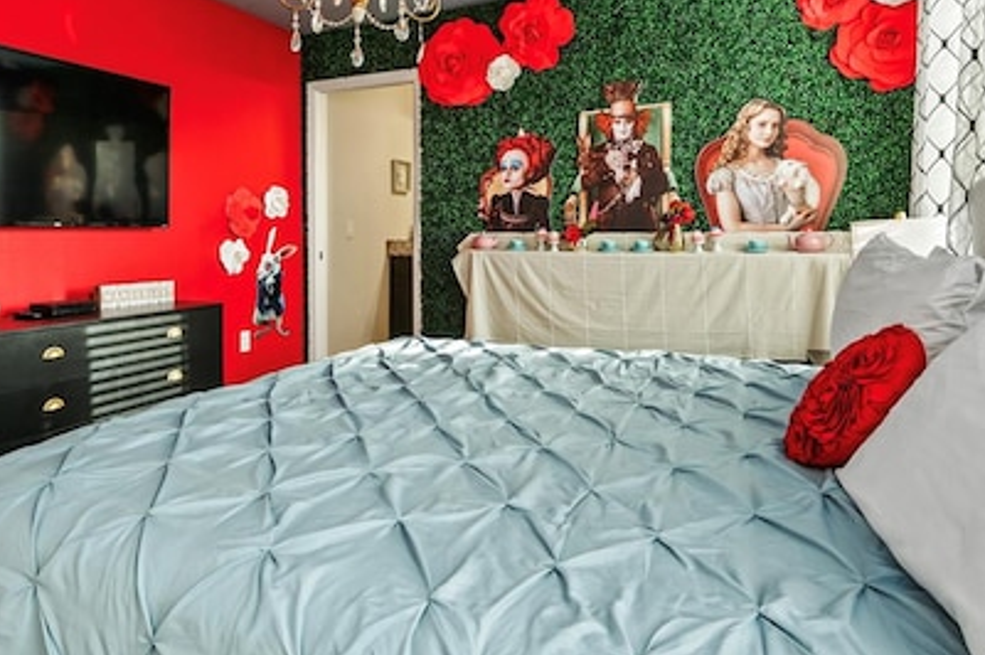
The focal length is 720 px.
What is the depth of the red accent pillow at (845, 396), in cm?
119.7
